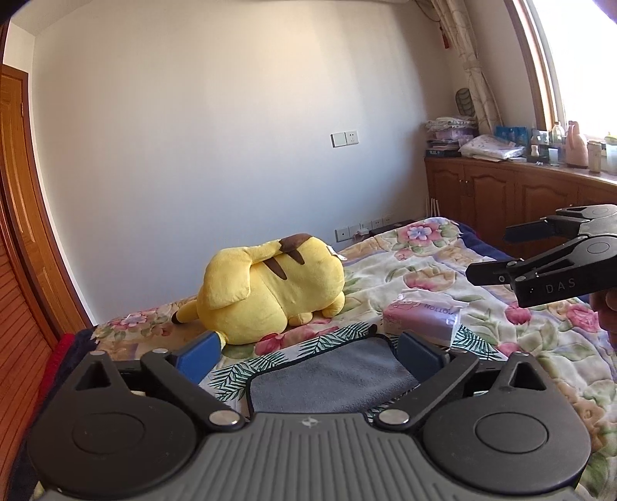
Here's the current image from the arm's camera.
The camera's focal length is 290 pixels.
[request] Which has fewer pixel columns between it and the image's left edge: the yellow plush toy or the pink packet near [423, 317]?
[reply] The yellow plush toy.
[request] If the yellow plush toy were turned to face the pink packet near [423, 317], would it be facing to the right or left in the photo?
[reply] Right.
